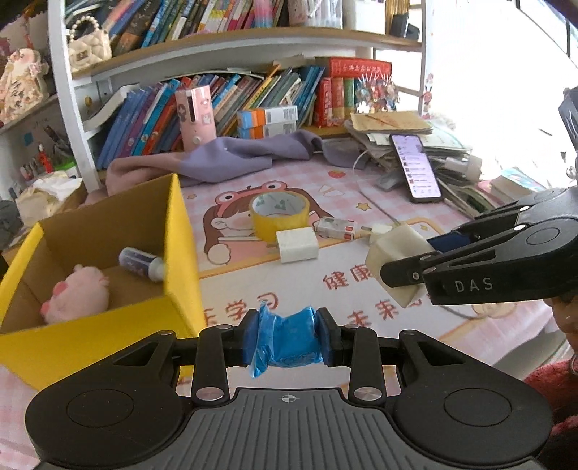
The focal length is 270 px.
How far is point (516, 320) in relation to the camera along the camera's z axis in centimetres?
24.4

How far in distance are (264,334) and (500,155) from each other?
125.2cm

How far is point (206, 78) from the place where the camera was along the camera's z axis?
1.754ft

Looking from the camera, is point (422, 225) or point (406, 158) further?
point (406, 158)

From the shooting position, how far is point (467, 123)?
0.865 metres

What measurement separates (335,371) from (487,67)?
4.976ft

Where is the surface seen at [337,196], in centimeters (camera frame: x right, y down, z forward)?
(8.3, -9.5, 47.0)

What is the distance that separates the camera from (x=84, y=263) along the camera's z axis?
31.9 centimetres

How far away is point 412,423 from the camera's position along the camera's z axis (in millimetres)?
47

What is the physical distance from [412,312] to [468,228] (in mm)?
134

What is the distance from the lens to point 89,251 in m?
0.313

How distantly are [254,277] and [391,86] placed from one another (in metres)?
0.684

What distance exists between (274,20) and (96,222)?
59.5 cm

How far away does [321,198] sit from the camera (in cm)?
46.6

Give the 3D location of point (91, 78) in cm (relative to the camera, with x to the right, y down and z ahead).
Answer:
(-51.7, -44.3, 44.6)

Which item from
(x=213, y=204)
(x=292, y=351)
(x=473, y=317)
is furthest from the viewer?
(x=213, y=204)

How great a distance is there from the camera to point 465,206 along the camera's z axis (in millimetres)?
417

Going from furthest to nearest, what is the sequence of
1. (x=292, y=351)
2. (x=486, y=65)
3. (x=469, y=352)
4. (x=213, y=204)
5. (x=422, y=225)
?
(x=486, y=65), (x=213, y=204), (x=422, y=225), (x=469, y=352), (x=292, y=351)

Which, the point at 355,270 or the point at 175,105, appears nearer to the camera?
the point at 355,270

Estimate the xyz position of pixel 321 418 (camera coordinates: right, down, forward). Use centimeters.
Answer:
(0.7, 3.8, 5.2)

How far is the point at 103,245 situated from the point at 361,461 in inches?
15.68

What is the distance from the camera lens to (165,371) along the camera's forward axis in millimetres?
71

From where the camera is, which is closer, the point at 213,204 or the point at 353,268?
the point at 353,268
